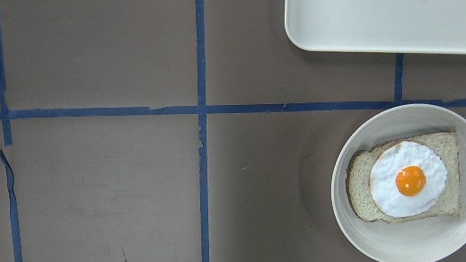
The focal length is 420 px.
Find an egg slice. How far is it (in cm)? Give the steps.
Pixel: (408, 178)
Edges: (373, 196), (442, 161)
Size in the image = √((442 - 373)² + (196 - 161)²) = 77 px
True size ≈ 9.1 cm
Depth = focal length × true size / size in the image = 420 × 9.1 / 77 = 49.6 cm
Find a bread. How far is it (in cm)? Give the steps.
Pixel: (442, 143)
Edges: (347, 184), (458, 173)
Size in the image = √((458 - 347)² + (184 - 173)²) = 112 px
True size ≈ 13.6 cm
Depth = focal length × true size / size in the image = 420 × 13.6 / 112 = 51.0 cm
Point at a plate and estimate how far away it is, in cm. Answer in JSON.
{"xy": [422, 241], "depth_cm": 53.1}
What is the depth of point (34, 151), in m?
0.515
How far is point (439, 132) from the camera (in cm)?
50.8
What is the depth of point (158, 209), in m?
0.528
